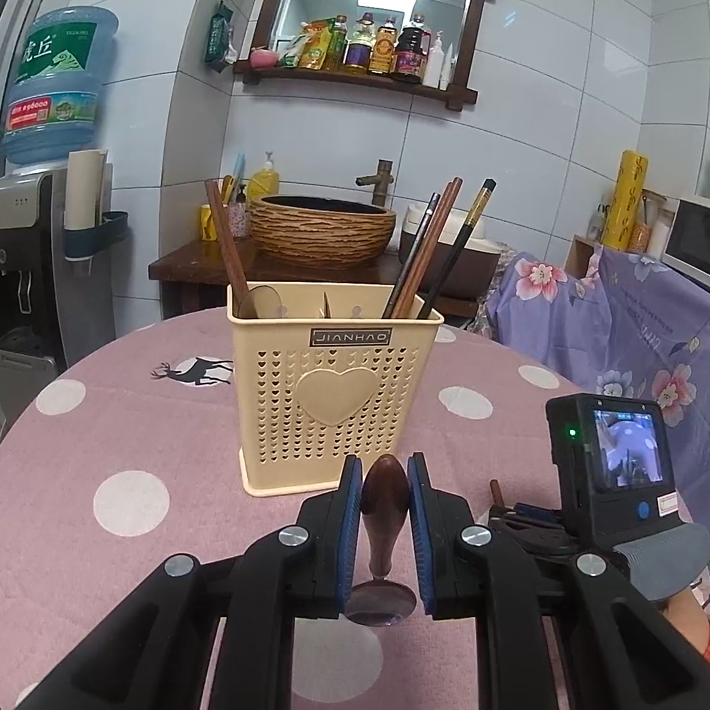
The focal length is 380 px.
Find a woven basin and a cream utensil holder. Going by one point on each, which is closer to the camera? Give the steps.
Woven basin: at (307, 230), depth ≈ 76.4 cm
Cream utensil holder: at (324, 388), depth ≈ 24.2 cm
Depths: 24.2 < 76.4
Closer: cream utensil holder
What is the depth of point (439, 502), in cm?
9.7
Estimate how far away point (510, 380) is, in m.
0.53
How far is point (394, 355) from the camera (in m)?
0.25
